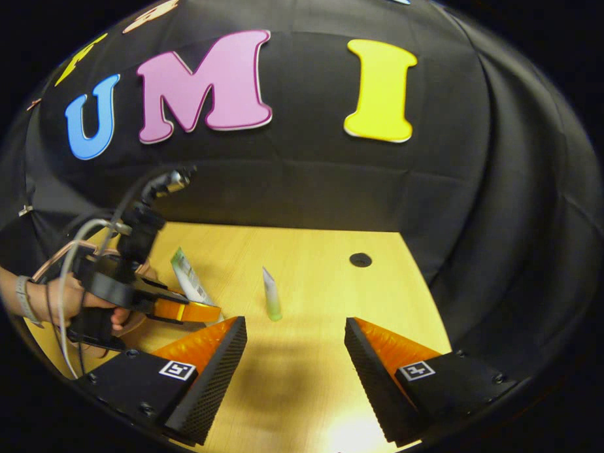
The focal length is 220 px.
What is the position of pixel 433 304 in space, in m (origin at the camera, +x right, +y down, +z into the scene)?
(0.275, 0.183, 0.340)

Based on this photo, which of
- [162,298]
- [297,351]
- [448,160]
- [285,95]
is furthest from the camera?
[448,160]

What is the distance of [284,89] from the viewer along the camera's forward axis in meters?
0.337

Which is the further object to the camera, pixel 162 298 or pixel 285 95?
pixel 285 95

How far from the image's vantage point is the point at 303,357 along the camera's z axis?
269 millimetres

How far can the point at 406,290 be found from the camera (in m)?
0.386

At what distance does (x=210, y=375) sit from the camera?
62 millimetres

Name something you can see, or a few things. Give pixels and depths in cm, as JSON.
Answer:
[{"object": "table", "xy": [305, 381], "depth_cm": 22.8}]

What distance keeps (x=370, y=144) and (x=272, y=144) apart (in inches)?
8.57

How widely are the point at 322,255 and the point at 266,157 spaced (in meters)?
0.298

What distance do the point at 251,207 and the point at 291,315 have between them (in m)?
0.341

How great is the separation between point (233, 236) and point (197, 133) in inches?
13.38

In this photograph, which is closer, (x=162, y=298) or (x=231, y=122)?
(x=162, y=298)

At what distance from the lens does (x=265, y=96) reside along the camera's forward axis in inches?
13.69

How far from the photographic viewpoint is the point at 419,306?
0.343 meters

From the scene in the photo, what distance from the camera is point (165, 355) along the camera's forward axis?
68 millimetres

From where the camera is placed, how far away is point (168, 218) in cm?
60.5

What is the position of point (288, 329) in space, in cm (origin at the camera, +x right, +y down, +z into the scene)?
(-2.2, 20.4, 32.3)
